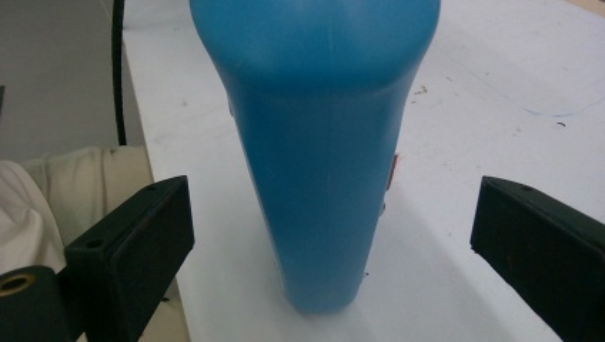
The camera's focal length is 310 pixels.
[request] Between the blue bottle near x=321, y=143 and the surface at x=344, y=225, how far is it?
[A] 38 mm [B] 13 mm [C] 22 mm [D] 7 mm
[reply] A
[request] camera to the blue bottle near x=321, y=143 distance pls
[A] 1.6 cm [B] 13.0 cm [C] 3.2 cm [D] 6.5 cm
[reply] D
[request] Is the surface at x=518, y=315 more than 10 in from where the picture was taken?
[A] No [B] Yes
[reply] A
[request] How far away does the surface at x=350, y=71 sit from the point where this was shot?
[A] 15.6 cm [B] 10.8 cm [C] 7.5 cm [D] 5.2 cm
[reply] D
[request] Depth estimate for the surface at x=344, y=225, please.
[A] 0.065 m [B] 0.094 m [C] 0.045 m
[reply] B
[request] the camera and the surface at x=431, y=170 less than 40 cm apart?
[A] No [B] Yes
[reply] B
